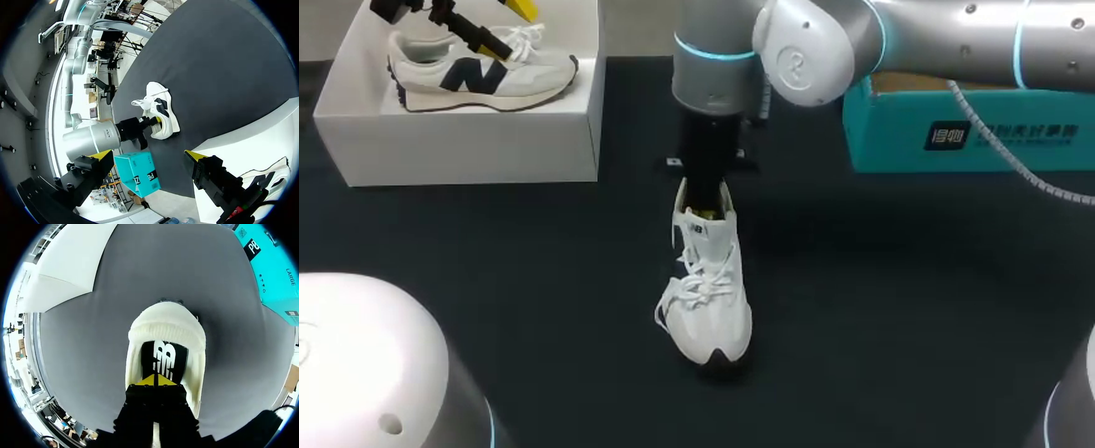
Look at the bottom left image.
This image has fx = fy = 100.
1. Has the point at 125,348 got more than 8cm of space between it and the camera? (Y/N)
Y
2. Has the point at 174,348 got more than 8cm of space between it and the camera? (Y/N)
Y
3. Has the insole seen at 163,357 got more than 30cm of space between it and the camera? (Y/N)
N
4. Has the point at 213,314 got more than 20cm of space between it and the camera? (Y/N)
N
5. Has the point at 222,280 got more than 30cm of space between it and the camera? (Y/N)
N
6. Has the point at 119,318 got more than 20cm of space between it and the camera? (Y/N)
N
